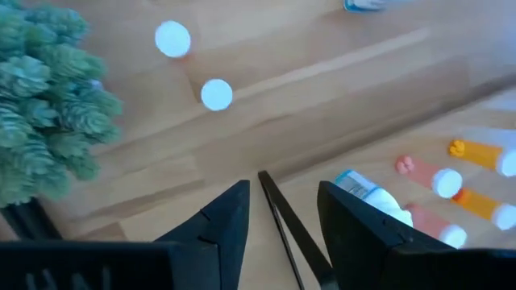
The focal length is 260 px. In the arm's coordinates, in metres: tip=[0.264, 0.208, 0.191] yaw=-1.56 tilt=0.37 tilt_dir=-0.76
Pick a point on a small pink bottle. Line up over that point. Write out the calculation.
Small pink bottle: at (430, 224)
Going straight down, the gripper lands at: (225, 149)
Error right in the image ≈ 0.220 m
Error up in the image ≈ -0.085 m
Image right, in the arm's axes = (cos(yaw), sin(yaw)) = (cos(-1.56), sin(-1.56)) = (0.011, -1.000)
Image up, in the arm's axes = (-sin(yaw), cos(yaw)) = (1.000, 0.011)
Move = error right × image right + error up × image up = 0.220 × (0.011, -1.000) + (-0.085) × (1.000, 0.011) = (-0.083, -0.221) m
Goal = tip + move = (0.264, 0.208) + (-0.083, -0.221) = (0.181, -0.013) m
Length of the move = √((-0.083)² + (-0.221)²) = 0.236 m
Lined up to begin with (within 0.02 m)? 0.236 ≥ 0.02, so no
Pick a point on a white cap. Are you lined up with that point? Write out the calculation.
White cap: at (447, 181)
Going straight down, the gripper lands at: (225, 149)
Error right in the image ≈ 0.191 m
Error up in the image ≈ -0.026 m
Image right, in the arm's axes = (cos(yaw), sin(yaw)) = (cos(-1.56), sin(-1.56)) = (0.011, -1.000)
Image up, in the arm's axes = (-sin(yaw), cos(yaw)) = (1.000, 0.011)
Move = error right × image right + error up × image up = 0.191 × (0.011, -1.000) + (-0.026) × (1.000, 0.011) = (-0.024, -0.191) m
Goal = tip + move = (0.264, 0.208) + (-0.024, -0.191) = (0.240, 0.017) m
Length of the move = √((-0.024)² + (-0.191)²) = 0.193 m
Lined up (within 0.02 m)? 0.193 ≥ 0.02, so no
